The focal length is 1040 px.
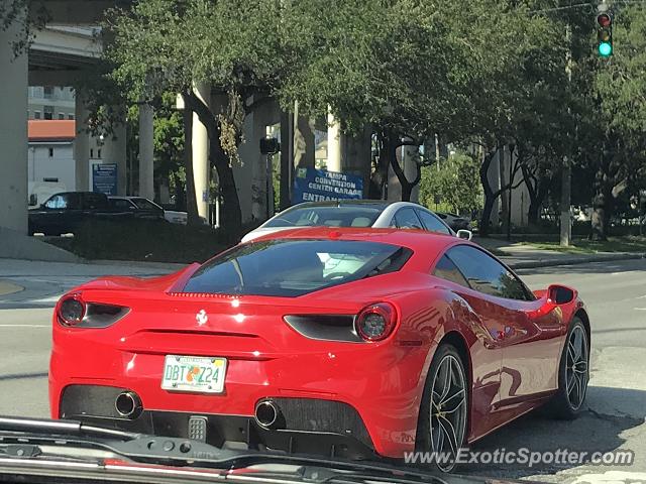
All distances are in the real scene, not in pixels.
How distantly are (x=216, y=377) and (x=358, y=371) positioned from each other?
740 millimetres

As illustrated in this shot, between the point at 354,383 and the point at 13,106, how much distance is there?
2511 centimetres

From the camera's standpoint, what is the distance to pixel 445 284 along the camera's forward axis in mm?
6215

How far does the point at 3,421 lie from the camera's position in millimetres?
4004

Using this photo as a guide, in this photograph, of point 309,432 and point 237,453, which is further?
point 309,432

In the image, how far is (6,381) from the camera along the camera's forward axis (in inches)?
368

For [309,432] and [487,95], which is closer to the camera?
[309,432]

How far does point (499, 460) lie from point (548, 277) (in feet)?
66.5

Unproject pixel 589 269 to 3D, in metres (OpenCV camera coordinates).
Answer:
(7.94, 0.83, 30.91)

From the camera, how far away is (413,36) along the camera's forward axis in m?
24.3

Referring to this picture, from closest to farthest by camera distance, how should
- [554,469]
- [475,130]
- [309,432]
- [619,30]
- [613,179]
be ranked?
1. [309,432]
2. [554,469]
3. [475,130]
4. [619,30]
5. [613,179]

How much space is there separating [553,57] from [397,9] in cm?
1237

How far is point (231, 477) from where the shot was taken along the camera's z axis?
3.35 meters

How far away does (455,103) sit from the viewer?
84.3 feet

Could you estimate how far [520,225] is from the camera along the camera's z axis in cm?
6775

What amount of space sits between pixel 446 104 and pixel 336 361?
821 inches

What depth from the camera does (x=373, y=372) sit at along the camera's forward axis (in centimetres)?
521

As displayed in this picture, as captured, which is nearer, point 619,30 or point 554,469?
point 554,469

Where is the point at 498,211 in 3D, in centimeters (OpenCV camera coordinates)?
(1139, -200, 6756)

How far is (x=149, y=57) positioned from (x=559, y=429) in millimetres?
18465

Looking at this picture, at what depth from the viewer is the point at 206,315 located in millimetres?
5473

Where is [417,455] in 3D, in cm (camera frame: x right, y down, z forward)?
(50, 113, 548)

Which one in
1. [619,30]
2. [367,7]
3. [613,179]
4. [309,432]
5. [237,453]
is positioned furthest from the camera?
[613,179]
